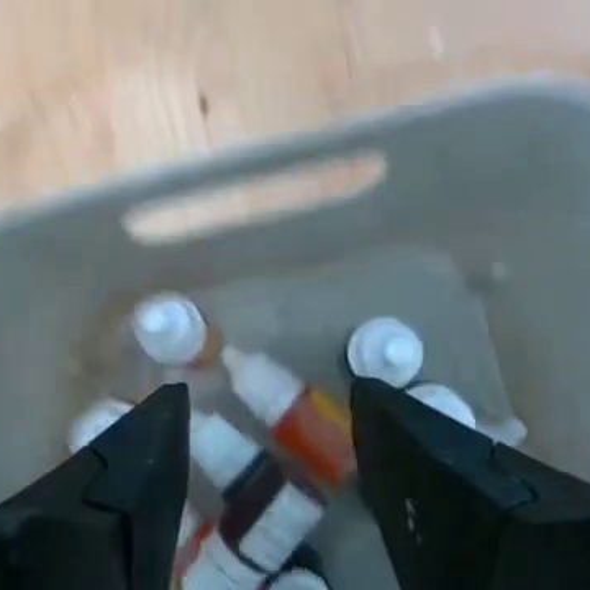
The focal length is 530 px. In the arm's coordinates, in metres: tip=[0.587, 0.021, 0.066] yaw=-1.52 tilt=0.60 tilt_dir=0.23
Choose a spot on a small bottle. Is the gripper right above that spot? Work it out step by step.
Small bottle: at (305, 418)
Spot straight below the gripper: (272, 404)
Error right in the image ≈ 0.009 m
Error up in the image ≈ -0.003 m
Image right, in the arm's axes = (cos(yaw), sin(yaw)) = (cos(-1.52), sin(-1.52)) = (0.051, -0.999)
Image up, in the arm's axes = (-sin(yaw), cos(yaw)) = (0.999, 0.051)
Move = error right × image right + error up × image up = 0.009 × (0.051, -0.999) + (-0.003) × (0.999, 0.051) = (-0.003, -0.009) m
New position = tip + move = (0.587, 0.021) + (-0.003, -0.009) = (0.584, 0.012) m
Distance to move = √((-0.003)² + (-0.009)²) = 0.009 m
Lined up (within 0.02 m)? 0.009 < 0.02, so yes
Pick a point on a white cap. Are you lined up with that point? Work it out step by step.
White cap: at (266, 384)
Spot straight below the gripper: (272, 404)
Error right in the image ≈ -0.002 m
Error up in the image ≈ 0.006 m
Image right, in the arm's axes = (cos(yaw), sin(yaw)) = (cos(-1.52), sin(-1.52)) = (0.051, -0.999)
Image up, in the arm's axes = (-sin(yaw), cos(yaw)) = (0.999, 0.051)
Move = error right × image right + error up × image up = -0.002 × (0.051, -0.999) + 0.006 × (0.999, 0.051) = (0.006, 0.002) m
New position = tip + move = (0.587, 0.021) + (0.006, 0.002) = (0.593, 0.023) m
Distance to move = √(0.006² + 0.002²) = 0.006 m
Lined up (within 0.02 m)? 0.006 < 0.02, so yes
